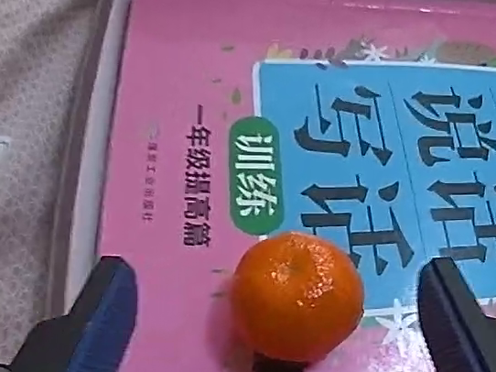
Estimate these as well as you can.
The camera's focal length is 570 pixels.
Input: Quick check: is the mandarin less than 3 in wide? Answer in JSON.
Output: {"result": true}
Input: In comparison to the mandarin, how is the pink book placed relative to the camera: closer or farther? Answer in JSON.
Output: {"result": "farther"}
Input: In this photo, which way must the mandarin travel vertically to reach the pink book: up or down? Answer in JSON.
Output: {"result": "up"}
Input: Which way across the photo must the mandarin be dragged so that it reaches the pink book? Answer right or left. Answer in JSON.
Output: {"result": "left"}
